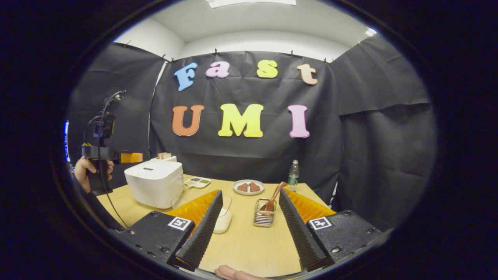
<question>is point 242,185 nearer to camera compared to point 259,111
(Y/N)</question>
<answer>Y</answer>
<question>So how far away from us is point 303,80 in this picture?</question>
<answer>Roughly 938 mm from the viewpoint.</answer>
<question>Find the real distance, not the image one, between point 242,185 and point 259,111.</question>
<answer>Estimated: 651 mm.</answer>
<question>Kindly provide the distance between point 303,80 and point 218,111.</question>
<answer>It's about 827 mm.</answer>
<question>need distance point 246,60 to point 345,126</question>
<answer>Estimated: 1146 mm.</answer>
